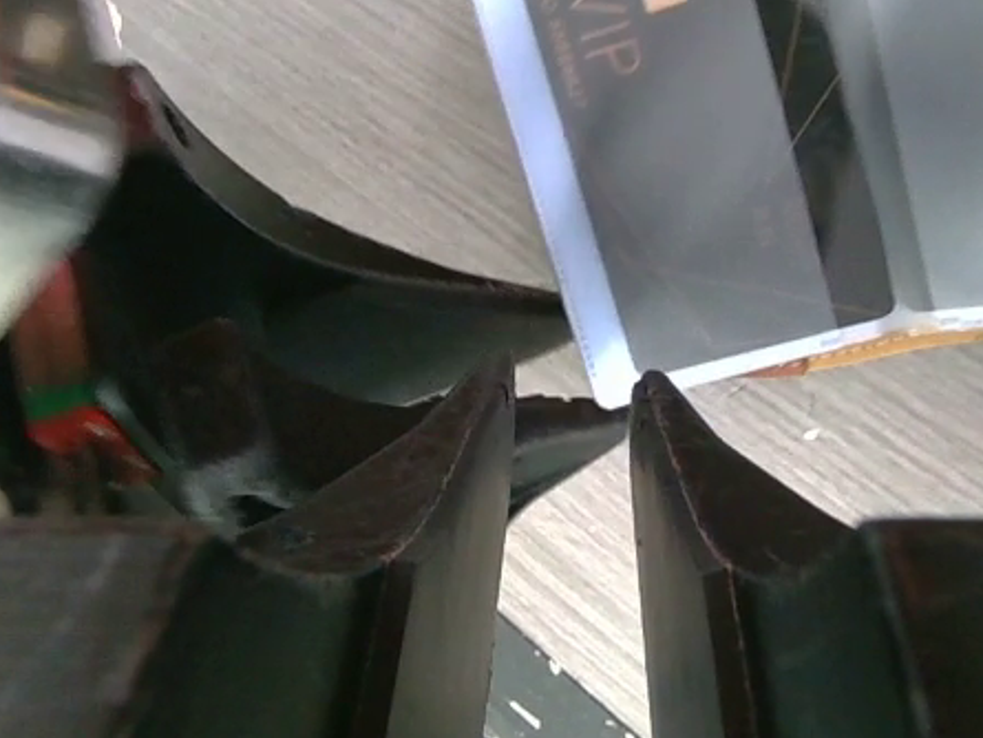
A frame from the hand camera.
(1) Which direction, right or left, would you tug the grey credit card marked VIP to get it farther from the middle of the image?
Solution: right
(2) Compared with the left side of the image, does the right side show more or less of the grey credit card marked VIP?
Solution: more
(3) Which side should I shove the card holder @ (917, 74) from, right or left, so it slides out of the frame across the more distant side edge?
Solution: right
